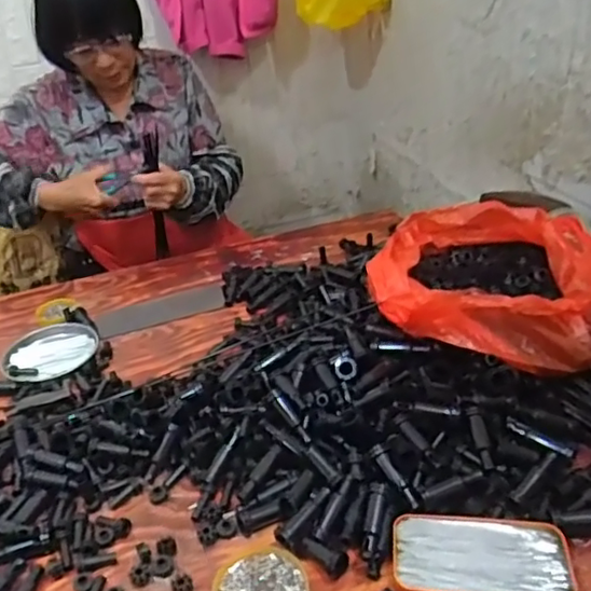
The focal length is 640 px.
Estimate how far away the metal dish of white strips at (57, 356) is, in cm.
93.5
